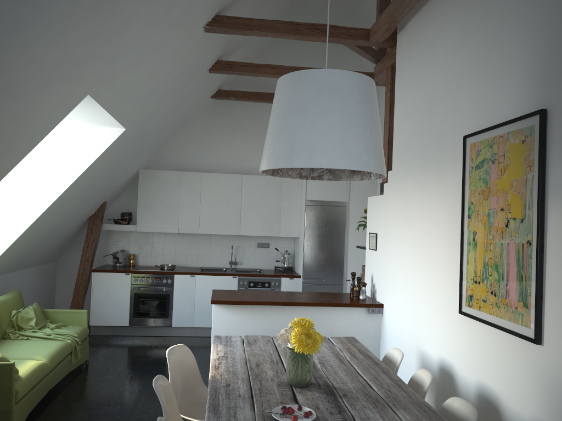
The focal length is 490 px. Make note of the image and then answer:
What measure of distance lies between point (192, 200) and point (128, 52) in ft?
11.9

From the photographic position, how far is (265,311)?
4686 mm

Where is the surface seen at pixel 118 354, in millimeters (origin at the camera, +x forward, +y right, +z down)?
(5877, -1958, 1740)

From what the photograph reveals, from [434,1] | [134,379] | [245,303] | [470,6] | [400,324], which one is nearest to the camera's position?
[470,6]

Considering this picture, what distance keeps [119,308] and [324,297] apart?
3.19m

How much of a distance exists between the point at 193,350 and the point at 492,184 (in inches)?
178

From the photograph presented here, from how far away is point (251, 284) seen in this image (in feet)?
22.7

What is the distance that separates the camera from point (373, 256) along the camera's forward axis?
5162 millimetres

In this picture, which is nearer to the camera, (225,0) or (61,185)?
(225,0)

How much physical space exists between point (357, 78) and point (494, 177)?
1068mm

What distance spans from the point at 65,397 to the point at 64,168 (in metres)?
2.24

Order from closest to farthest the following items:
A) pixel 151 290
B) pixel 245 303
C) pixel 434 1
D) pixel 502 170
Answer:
pixel 502 170, pixel 434 1, pixel 245 303, pixel 151 290

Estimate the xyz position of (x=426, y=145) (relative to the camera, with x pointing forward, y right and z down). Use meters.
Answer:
(3.92, 1.17, -0.52)

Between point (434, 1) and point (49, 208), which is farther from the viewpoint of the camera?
point (49, 208)

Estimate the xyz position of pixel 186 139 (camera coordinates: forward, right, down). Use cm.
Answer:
(762, -147, -111)

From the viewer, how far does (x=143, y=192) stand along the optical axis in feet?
23.2

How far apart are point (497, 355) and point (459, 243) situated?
0.80 meters

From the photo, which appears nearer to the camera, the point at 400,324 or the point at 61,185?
the point at 400,324

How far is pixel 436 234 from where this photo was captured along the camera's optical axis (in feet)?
12.0

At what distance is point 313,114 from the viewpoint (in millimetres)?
2398

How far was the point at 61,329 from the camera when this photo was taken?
16.6ft

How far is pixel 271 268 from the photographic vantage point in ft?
25.4

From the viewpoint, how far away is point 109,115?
445 cm
